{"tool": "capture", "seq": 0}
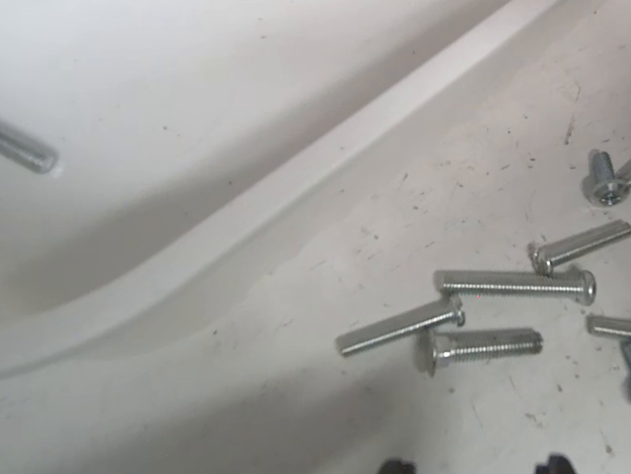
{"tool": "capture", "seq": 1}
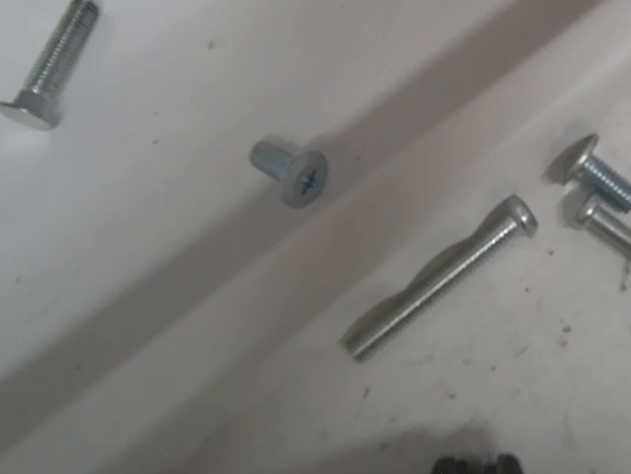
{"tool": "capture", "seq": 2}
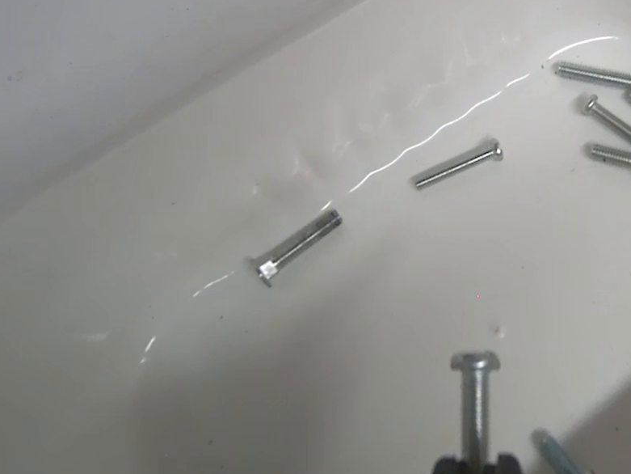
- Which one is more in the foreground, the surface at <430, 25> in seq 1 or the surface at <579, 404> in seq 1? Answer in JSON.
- {"answer": "surface at <579, 404> in seq 1"}
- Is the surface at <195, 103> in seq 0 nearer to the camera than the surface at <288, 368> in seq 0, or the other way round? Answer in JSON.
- {"answer": "surface at <288, 368> in seq 0"}
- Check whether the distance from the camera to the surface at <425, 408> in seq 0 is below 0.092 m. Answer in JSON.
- {"answer": false}
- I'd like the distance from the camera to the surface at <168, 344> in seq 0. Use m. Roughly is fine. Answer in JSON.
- {"answer_m": 0.15}
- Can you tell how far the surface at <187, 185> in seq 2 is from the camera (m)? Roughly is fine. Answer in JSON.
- {"answer_m": 0.17}
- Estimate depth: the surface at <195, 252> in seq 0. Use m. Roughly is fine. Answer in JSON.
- {"answer_m": 0.09}
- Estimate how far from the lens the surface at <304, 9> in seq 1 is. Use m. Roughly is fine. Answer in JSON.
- {"answer_m": 0.13}
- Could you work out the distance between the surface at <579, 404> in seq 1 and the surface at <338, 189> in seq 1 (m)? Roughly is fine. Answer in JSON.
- {"answer_m": 0.06}
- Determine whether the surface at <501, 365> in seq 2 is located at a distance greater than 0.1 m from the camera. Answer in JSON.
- {"answer": true}
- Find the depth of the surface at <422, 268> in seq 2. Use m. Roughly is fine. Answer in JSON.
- {"answer_m": 0.18}
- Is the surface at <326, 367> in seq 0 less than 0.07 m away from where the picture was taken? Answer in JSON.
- {"answer": false}
